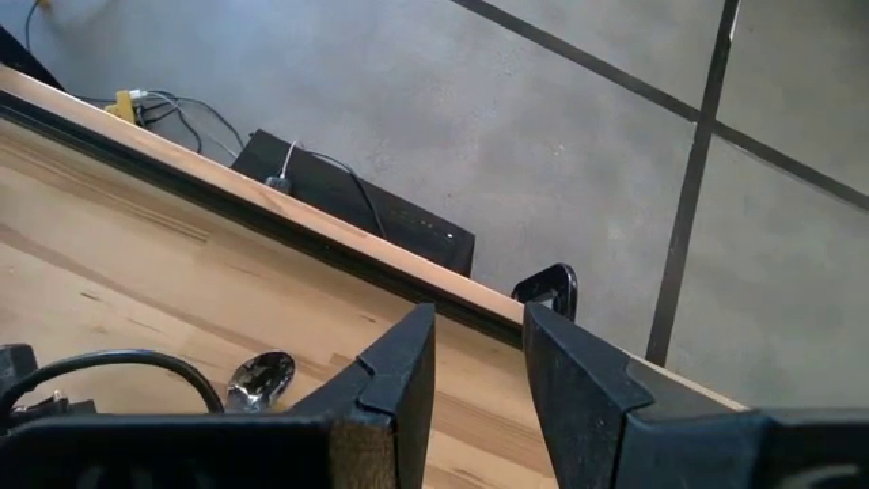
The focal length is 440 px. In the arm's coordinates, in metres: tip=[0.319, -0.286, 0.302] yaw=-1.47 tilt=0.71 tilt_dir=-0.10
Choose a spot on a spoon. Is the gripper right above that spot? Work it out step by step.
Spoon: pixel (261, 379)
Where the gripper would land: (396, 375)
Offset right in the picture ≈ -0.115 m
Offset up in the picture ≈ -0.005 m
Picture right, in the arm's axes = (cos(yaw), sin(yaw)) = (cos(-1.47), sin(-1.47)) = (0.101, -0.995)
Picture up, in the arm's axes = (-sin(yaw), cos(yaw)) = (0.995, 0.101)
Move = offset right · picture right + offset up · picture up = -0.115 · (0.101, -0.995) + (-0.005) · (0.995, 0.101) = (-0.017, 0.114) m
Goal = tip + move = (0.319, -0.286) + (-0.017, 0.114) = (0.302, -0.172) m
Length of the move = √((-0.017)² + 0.114²) = 0.115 m
Lined up (within 0.02 m)? 0.115 ≥ 0.02, so no
